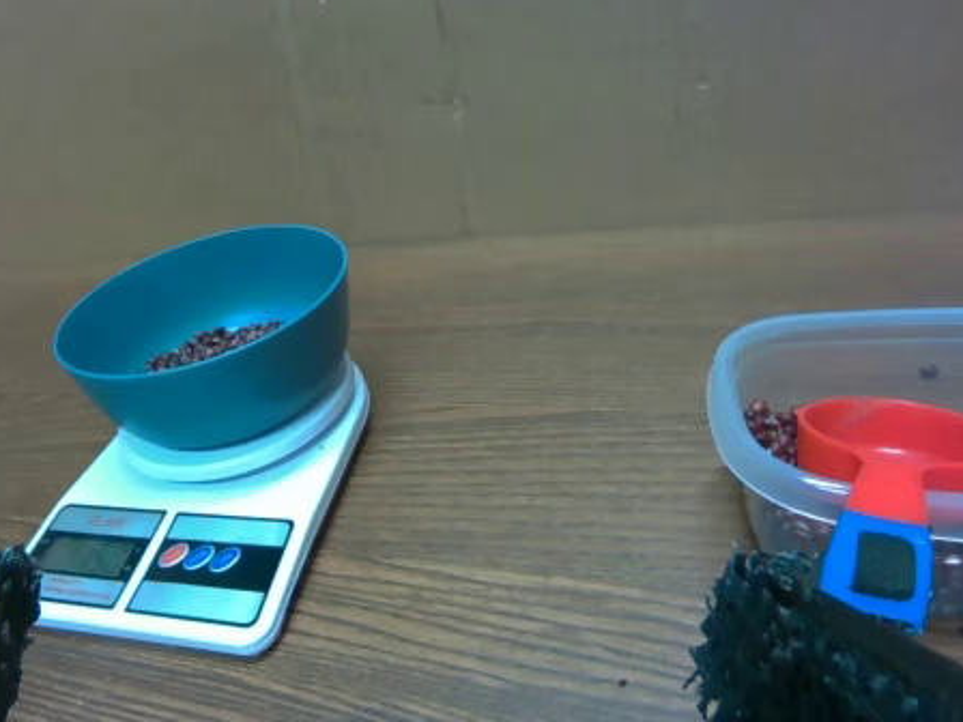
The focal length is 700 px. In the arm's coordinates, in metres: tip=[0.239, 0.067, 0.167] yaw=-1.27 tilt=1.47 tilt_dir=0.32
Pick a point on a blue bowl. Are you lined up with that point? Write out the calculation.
Blue bowl: pixel (252, 273)
Going straight down, the gripper lands: below the image
Offset right in the image ≈ -0.109 m
Offset up in the image ≈ 0.358 m
Image right, in the arm's axes = (cos(yaw), sin(yaw)) = (cos(-1.27), sin(-1.27)) = (0.296, -0.955)
Image up, in the arm's axes = (-sin(yaw), cos(yaw)) = (0.955, 0.296)
Move = offset right · image right + offset up · image up = -0.109 · (0.296, -0.955) + 0.358 · (0.955, 0.296) = (0.310, 0.210) m
Target = tip + move = (0.239, 0.067) + (0.310, 0.210) = (0.549, 0.277) m
Distance to move = √(0.310² + 0.210²) = 0.374 m
Lined up (within 0.02 m)? 0.374 ≥ 0.02, so no
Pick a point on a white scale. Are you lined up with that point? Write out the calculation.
White scale: pixel (173, 542)
Going straight down, the gripper lands: below the image
Offset right in the image ≈ -0.136 m
Offset up in the image ≈ 0.179 m
Image right, in the arm's axes = (cos(yaw), sin(yaw)) = (cos(-1.27), sin(-1.27)) = (0.296, -0.955)
Image up, in the arm's axes = (-sin(yaw), cos(yaw)) = (0.955, 0.296)
Move = offset right · image right + offset up · image up = -0.136 · (0.296, -0.955) + 0.179 · (0.955, 0.296) = (0.131, 0.183) m
Target = tip + move = (0.239, 0.067) + (0.131, 0.183) = (0.370, 0.250) m
Distance to move = √(0.131² + 0.183²) = 0.225 m
Lined up (within 0.02 m)? 0.225 ≥ 0.02, so no
